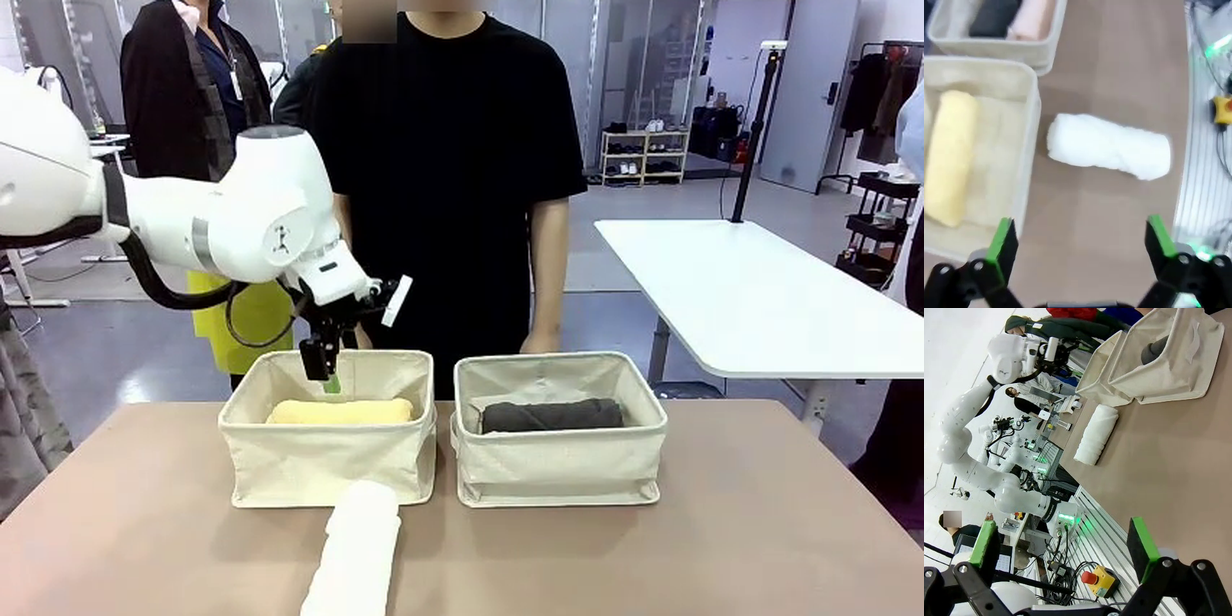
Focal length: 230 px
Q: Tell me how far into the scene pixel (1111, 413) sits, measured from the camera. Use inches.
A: 29.2 inches
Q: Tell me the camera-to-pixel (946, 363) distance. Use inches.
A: 145.8 inches
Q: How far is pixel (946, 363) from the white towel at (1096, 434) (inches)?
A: 170.0 inches
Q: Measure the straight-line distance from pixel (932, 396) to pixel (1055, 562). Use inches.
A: 165.1 inches
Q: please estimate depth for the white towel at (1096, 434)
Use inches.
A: 29.3 inches
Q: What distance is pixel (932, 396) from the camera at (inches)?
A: 146.7 inches
